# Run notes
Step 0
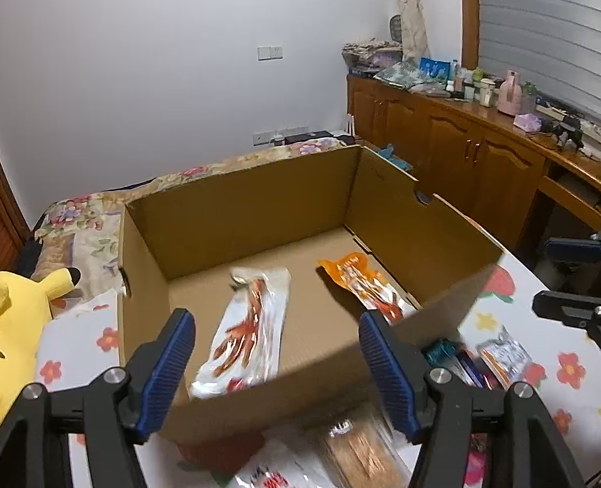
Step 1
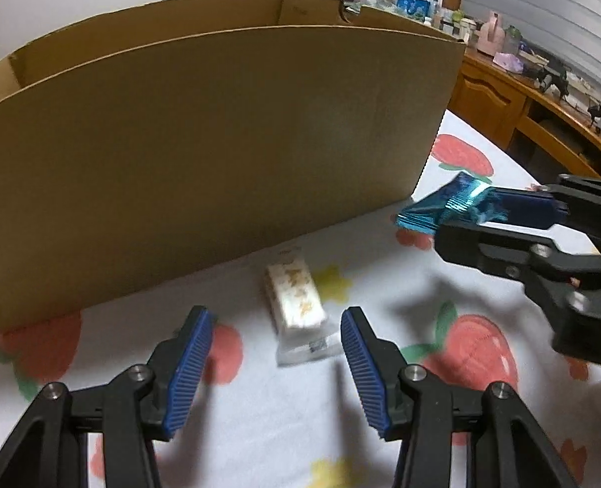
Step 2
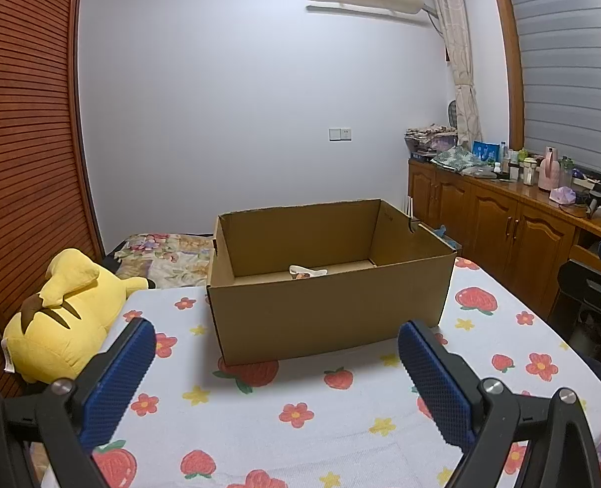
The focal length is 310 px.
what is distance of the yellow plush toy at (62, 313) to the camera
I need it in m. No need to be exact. The yellow plush toy at (62, 313) lies at roughly 0.50 m from the camera.
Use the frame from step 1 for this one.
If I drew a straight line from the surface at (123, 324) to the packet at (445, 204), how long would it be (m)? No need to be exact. The Euclidean distance from the surface at (123, 324) to the packet at (445, 204) measures 0.17 m.
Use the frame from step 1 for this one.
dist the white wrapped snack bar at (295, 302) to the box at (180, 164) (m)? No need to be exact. As the crow flies, the white wrapped snack bar at (295, 302) to the box at (180, 164) is 0.08 m.
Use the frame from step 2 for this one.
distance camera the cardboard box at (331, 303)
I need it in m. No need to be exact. The cardboard box at (331, 303) has a depth from the camera of 0.34 m.
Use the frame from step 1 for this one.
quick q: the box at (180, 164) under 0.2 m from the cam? Yes.
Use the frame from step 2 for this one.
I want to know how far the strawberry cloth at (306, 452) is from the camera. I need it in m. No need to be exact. Along the camera's viewing axis, the strawberry cloth at (306, 452) is 0.25 m out.
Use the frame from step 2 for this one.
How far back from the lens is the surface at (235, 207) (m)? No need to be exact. In camera coordinates, the surface at (235, 207) has a depth of 2.21 m.
